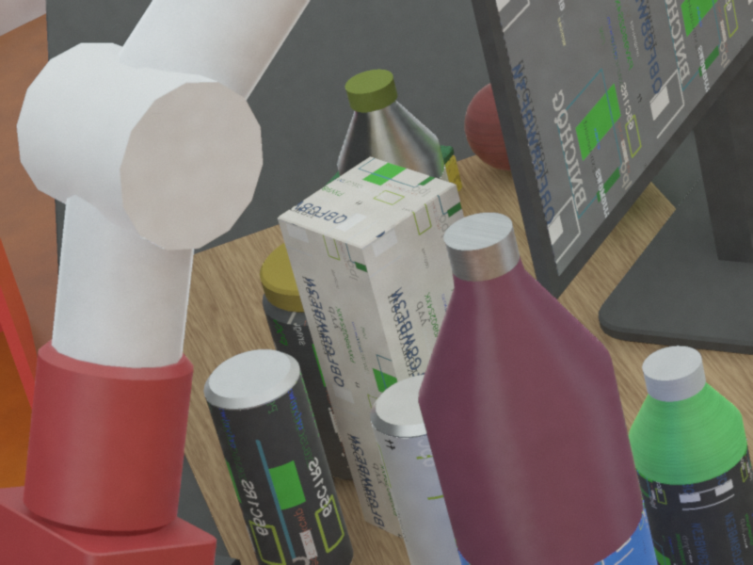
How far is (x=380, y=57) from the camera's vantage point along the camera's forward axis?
6.617 feet

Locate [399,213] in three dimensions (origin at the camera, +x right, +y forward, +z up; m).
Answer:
(0.012, 1.374, 0.036)

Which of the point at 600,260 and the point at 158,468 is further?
the point at 600,260

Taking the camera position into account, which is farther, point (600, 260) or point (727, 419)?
point (600, 260)

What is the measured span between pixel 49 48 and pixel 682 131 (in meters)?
0.82

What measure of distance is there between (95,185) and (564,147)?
571 millimetres

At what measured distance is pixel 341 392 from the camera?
1.45 meters

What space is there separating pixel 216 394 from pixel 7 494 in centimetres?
50.4

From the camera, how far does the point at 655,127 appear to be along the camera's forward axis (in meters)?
1.47

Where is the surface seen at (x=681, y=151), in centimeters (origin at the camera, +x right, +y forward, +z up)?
(20.7, 178.7, 8.9)

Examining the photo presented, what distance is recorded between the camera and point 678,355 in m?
1.33

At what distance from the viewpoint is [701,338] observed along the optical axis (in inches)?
61.74

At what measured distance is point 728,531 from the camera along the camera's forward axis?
1.35 meters

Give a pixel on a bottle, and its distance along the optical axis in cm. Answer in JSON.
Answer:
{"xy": [692, 465], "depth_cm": 132.3}

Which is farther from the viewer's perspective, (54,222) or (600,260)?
(54,222)

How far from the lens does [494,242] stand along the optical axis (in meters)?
1.12

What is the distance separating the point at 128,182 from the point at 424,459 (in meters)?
0.53

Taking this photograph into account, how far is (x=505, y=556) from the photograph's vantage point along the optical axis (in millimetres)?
1169
